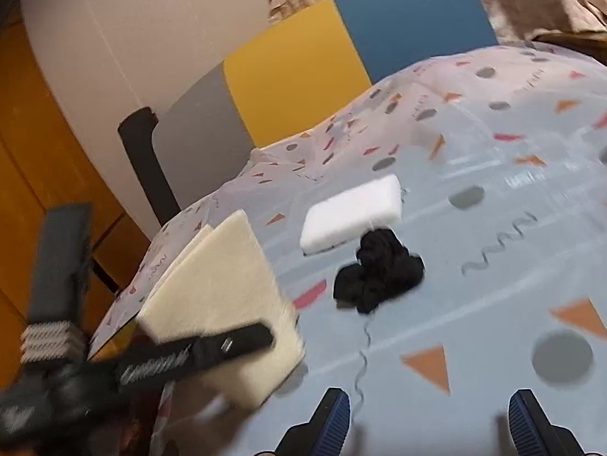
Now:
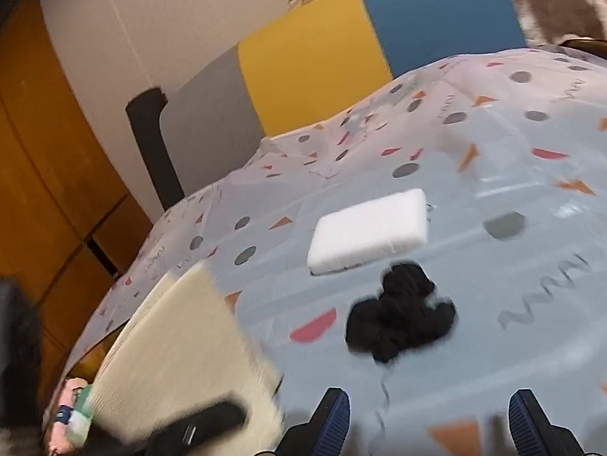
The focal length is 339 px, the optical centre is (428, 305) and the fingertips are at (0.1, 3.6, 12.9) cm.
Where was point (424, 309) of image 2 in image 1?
[395, 261]
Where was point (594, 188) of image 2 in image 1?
[546, 160]
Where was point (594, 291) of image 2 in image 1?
[543, 240]
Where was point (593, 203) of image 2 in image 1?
[544, 172]
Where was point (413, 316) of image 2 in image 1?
[385, 266]
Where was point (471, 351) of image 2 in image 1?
[437, 295]
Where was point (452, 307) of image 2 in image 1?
[420, 261]
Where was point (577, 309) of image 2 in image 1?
[528, 254]
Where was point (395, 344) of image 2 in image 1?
[374, 293]
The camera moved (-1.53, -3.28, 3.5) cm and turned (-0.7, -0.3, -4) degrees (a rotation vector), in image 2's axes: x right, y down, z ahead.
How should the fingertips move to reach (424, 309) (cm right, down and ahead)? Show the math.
Same point in image 1: (395, 261)
Lens distortion: small
With the camera's turn undone = (395, 261) rotated by (0.7, 0.3, 4) degrees = (400, 255)
Parallax in y = 255 - 309 = -54 px
Pixels from centre = 255 - 305 = -50 px
Depth = (focal length × move down - pixels from centre × move ahead) / parallax = (339 × (-3.28) - (-50) × 3.5) / (-54) = (-1111.92 - (-175)) / (-54) = -936.92 / (-54) = 17.4 cm
Right of the camera = (x - centre x) × depth / focal length = (424 - 428) × 17.4 / 339 = -0.2 cm
Down from the camera = (y - centre y) × depth / focal length = (309 - 305) × 17.4 / 339 = 0.2 cm
Offset = (right, down, depth) - fingertips = (-0.2, 0.2, 17.4) - (0.1, 3.6, 12.9) = (-0.3, -3.4, 4.5) cm
Is that point where the fingertips would close? no
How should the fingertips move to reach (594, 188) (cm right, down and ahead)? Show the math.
Same point in image 1: (546, 160)
Lens distortion: too large to triangulate
Estimated depth ≈ 23.5 cm
Right of the camera ≈ 13.3 cm
Down from the camera ≈ -9.3 cm
Offset = (right, down, depth) - fingertips = (13.3, -9.3, 23.5) - (0.1, 3.6, 12.9) = (13.2, -12.9, 10.6) cm
Is that point where the fingertips would close? no
